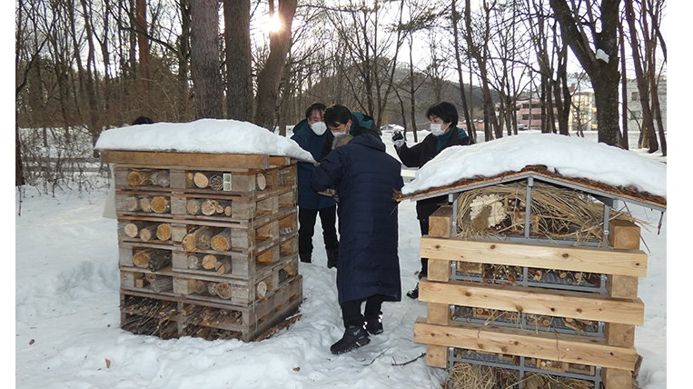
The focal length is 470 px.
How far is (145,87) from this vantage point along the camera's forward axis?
12.5 metres

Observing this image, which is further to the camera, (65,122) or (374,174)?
(65,122)

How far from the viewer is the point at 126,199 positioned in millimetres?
4280

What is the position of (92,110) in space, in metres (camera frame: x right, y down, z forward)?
(-7.70, -2.54, 14.18)

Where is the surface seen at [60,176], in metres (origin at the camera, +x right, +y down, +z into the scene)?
(-6.69, -0.41, 10.96)

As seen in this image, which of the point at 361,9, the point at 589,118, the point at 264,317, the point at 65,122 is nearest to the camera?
the point at 264,317

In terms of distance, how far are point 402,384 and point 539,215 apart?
1.61 metres

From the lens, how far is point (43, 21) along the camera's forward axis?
17557mm

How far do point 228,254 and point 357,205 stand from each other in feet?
3.95

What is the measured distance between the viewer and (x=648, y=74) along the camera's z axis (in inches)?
737

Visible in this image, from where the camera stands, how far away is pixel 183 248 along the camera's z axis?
4142 mm

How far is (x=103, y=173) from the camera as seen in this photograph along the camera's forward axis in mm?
12866

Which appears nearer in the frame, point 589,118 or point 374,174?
point 374,174

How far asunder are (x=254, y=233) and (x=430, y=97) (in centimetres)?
3066

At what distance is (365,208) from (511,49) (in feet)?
61.8

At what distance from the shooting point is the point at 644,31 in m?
18.5

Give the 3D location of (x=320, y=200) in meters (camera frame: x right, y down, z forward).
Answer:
(-0.33, 0.07, 5.96)

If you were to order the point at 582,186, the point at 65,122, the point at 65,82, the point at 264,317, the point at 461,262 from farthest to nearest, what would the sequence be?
the point at 65,82
the point at 65,122
the point at 264,317
the point at 461,262
the point at 582,186

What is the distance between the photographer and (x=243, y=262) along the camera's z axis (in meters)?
4.06

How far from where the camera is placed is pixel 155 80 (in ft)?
35.5

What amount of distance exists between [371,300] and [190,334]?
1696 mm

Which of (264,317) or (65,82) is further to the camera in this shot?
(65,82)

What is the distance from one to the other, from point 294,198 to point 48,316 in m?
2.90
